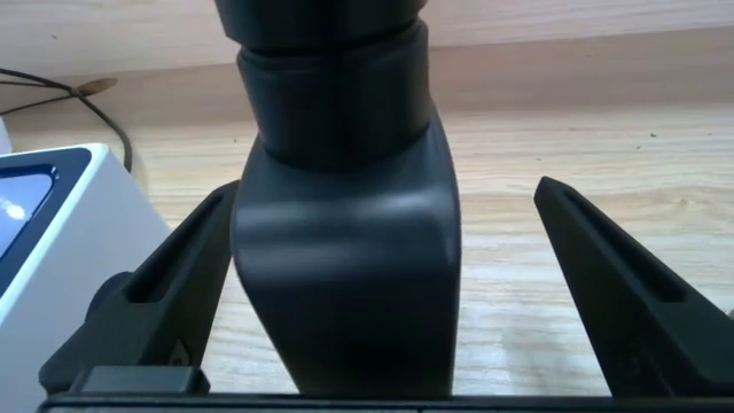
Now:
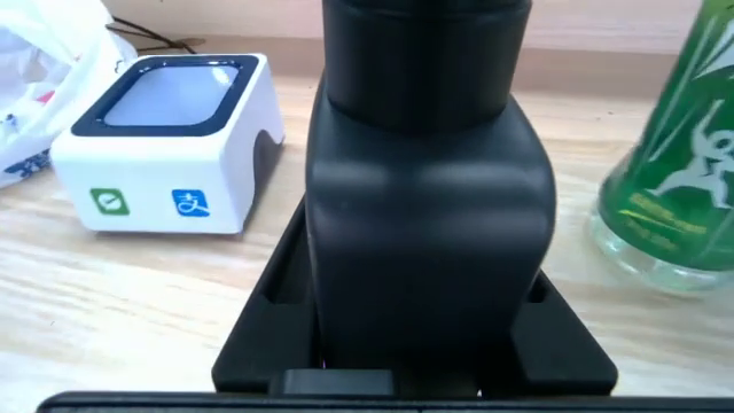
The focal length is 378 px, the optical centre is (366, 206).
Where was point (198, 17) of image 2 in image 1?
[104, 53]
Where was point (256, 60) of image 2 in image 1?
[88, 154]
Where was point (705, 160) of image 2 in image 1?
out of view
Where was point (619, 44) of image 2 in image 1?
[638, 25]
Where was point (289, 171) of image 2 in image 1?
hidden
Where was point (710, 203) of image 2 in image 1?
out of view
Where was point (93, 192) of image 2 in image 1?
out of view
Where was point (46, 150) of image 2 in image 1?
out of view
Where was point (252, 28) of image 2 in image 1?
[172, 58]
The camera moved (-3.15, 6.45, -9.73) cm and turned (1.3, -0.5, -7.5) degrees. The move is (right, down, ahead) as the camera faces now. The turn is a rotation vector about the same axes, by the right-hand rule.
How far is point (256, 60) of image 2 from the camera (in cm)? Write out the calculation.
Match in image 1: (88, 154)
Lens distortion: small
Corrected for the turn = (88, 154) rotated by (-1.3, 0.5, 7.5) degrees = (103, 128)
Shift in x = 103 - 256 = -153 px
Pixels from centre = 103 - 366 = -263 px
Depth = (focal length * move right - pixels from centre * move ahead) / shift = (378 * (-3.15) - (-263) * (-9.73)) / (-153) = (-1190.7 - 2558.99) / (-153) = -3749.69 / (-153) = 24.5 cm
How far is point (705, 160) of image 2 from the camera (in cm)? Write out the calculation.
Match in image 1: out of view, so can't triangulate
Depth by eye: about 14.4 cm
